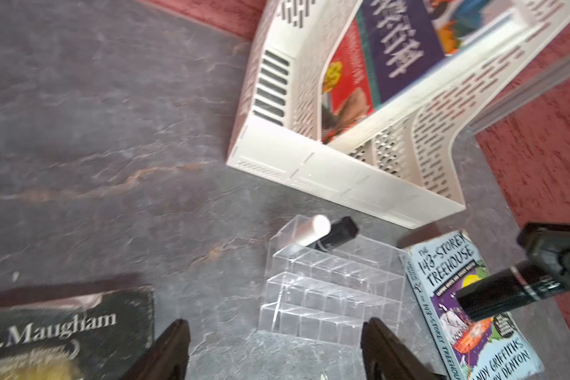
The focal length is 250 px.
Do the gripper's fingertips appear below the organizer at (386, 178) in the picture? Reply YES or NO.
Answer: YES.
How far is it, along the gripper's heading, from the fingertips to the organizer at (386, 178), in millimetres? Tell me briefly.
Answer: Around 213mm to go.
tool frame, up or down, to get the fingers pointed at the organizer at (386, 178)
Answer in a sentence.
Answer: Move the gripper down.
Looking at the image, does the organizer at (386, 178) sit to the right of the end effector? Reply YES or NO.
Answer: YES.
